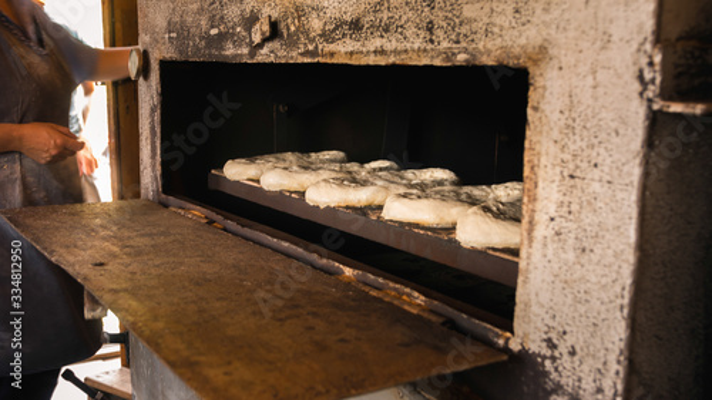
Please identify which of the rusty metal sheet @ (382, 229) and the spot at (467, 320) is nearest the camera. Tell me briefly.
Should be the spot at (467, 320).
Depth estimate for the spot at (17, 178), please. Give it in feet. A rough figure will do. Tell me briefly.
Around 7 ft.
Tell me the distance between the camera and the flatbread dough @ (375, 187). Give it in feet. A rough figure will do. Tell me briefly.
Estimated at 6 ft.
Is the spot at (342, 241) more distant from the camera than 3 ft?
Yes
What is the distance between the spot at (17, 178) and the spot at (342, 241), measured point to point (feet)? A rough figure will do. Tell me briefly.
The distance is about 3 ft.
